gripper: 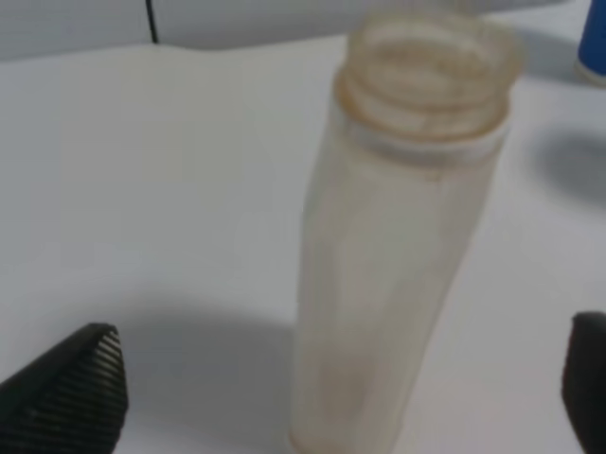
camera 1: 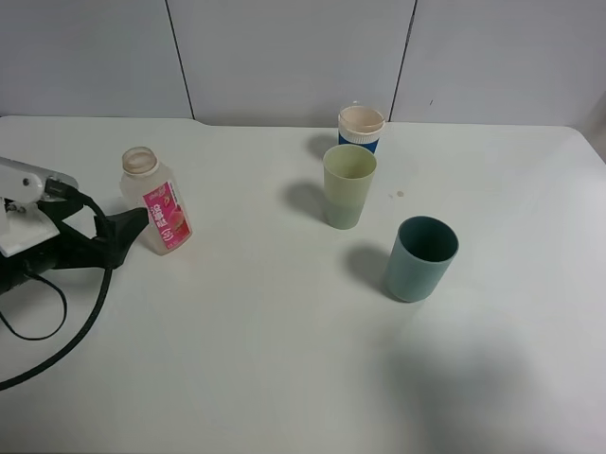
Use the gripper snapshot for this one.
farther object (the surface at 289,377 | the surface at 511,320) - The surface at 511,320
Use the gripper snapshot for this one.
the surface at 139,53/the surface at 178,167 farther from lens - The surface at 139,53
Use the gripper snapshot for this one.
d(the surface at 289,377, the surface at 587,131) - 30.3 centimetres
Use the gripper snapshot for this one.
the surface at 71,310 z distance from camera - 24.3 centimetres
